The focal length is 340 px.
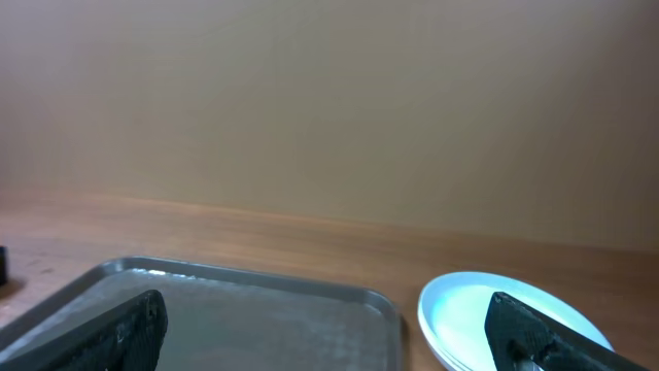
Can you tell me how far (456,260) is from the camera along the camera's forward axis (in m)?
0.531

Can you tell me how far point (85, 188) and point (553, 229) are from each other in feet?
3.123

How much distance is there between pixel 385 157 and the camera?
59.6cm

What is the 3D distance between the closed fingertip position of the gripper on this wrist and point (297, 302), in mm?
344

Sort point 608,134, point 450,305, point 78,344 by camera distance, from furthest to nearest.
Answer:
point 608,134 > point 450,305 > point 78,344

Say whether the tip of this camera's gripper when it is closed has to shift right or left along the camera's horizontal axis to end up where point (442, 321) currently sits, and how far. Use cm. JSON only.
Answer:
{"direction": "right", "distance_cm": 13.4}

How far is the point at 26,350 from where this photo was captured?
1.080 feet

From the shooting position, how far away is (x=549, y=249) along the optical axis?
0.573m

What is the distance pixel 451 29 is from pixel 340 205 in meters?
0.350

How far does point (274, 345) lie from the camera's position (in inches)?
13.79

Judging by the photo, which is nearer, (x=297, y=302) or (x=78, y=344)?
(x=78, y=344)

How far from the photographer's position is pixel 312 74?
57.1cm

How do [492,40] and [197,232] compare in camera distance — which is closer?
[492,40]

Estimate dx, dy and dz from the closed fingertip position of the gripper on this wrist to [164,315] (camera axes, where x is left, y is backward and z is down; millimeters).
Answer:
(47, -1, 3)

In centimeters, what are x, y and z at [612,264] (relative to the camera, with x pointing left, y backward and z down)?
(-46.3, -53.6, 13.0)

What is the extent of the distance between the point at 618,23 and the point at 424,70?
10.63 inches

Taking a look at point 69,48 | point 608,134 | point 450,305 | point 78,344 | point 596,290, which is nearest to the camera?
point 78,344

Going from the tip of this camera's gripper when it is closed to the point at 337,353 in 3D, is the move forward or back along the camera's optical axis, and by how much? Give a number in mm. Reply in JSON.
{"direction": "forward", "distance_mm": 249}

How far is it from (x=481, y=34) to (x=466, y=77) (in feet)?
0.213

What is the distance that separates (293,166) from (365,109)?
0.554 feet

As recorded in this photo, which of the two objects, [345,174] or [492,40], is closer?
[492,40]

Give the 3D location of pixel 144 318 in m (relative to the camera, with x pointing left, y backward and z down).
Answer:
(0.046, -0.084, 0.034)

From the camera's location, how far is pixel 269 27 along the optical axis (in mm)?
558

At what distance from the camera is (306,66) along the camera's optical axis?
568 millimetres

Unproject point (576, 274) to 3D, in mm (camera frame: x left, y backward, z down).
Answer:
(-380, -503, 137)

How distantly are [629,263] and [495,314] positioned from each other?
645 millimetres

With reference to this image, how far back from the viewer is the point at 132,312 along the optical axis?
3.11 inches
